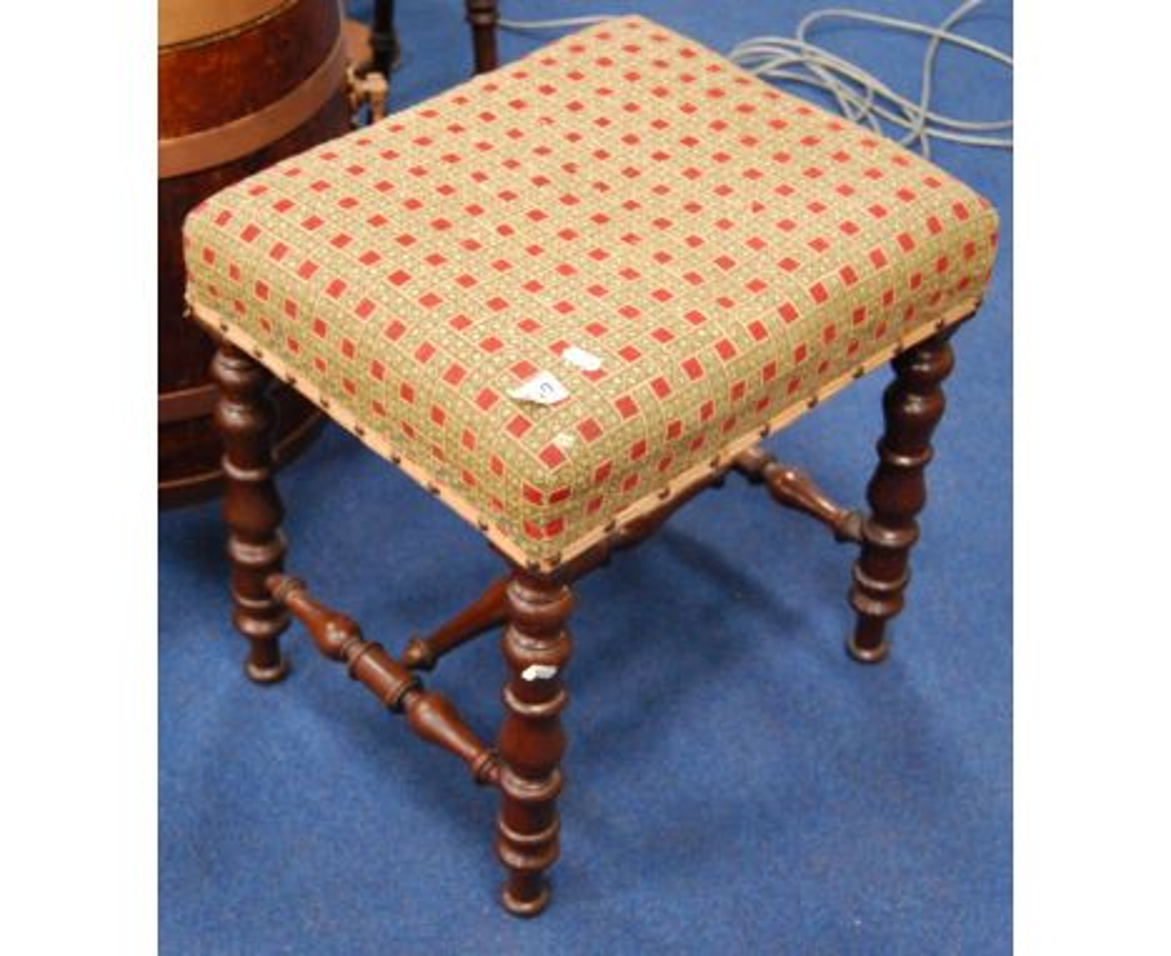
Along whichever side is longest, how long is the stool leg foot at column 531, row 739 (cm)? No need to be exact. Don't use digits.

Twenty-nine centimetres.

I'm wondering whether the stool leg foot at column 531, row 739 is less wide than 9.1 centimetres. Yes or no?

Yes.

